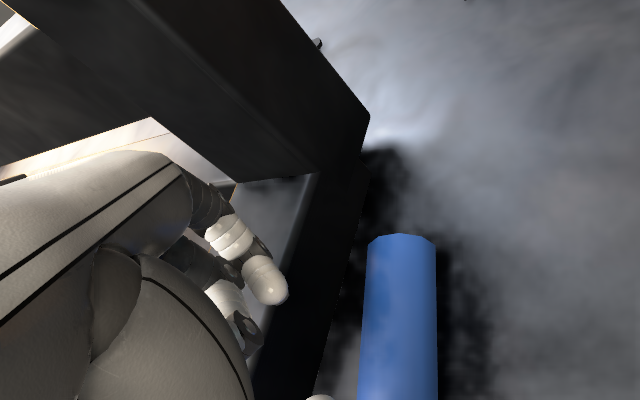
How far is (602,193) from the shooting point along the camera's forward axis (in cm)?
17.7

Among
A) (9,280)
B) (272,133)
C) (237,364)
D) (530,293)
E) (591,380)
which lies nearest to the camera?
(9,280)

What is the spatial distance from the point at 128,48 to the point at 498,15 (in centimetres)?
20.4

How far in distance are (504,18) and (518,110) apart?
0.072m

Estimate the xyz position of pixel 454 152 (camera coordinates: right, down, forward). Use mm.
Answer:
(68, -24, 231)

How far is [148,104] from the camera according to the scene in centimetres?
20.7

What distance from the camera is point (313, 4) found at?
41.6 centimetres

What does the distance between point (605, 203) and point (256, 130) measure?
143 mm

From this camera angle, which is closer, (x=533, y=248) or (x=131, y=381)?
(x=131, y=381)

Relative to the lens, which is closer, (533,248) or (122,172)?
(122,172)

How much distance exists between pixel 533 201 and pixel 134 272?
0.543 feet

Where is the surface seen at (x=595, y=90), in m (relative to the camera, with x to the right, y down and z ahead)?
(0.122, -0.049, 0.202)

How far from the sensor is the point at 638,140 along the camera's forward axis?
18.0 centimetres

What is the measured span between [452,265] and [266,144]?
0.099 metres

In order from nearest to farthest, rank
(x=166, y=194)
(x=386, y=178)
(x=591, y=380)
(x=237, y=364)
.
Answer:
(x=237, y=364) → (x=166, y=194) → (x=591, y=380) → (x=386, y=178)

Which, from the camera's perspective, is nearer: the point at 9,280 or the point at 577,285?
the point at 9,280

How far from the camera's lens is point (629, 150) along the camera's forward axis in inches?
7.08

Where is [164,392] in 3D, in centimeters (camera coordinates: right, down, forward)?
(-2.7, 3.3, 7.9)

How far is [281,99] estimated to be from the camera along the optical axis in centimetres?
20.4

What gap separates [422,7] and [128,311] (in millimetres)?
298

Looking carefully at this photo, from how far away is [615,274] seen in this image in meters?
0.160

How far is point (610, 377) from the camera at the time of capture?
14.6 centimetres

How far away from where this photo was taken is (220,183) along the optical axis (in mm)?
266
